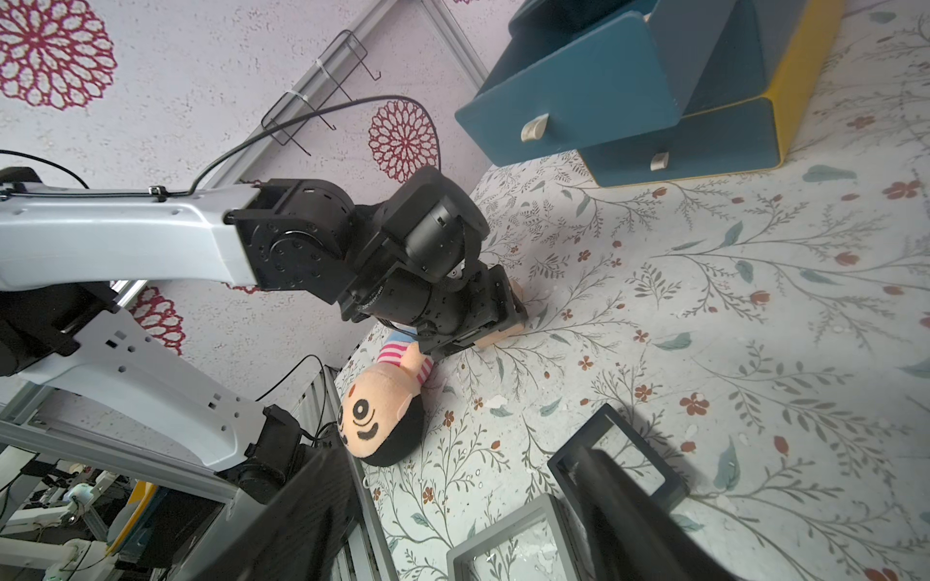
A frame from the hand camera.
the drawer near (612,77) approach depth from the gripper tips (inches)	6.5
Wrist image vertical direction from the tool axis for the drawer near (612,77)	up
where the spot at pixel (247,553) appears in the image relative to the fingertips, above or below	below
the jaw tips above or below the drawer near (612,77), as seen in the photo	below
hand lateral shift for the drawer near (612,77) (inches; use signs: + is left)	-3.5
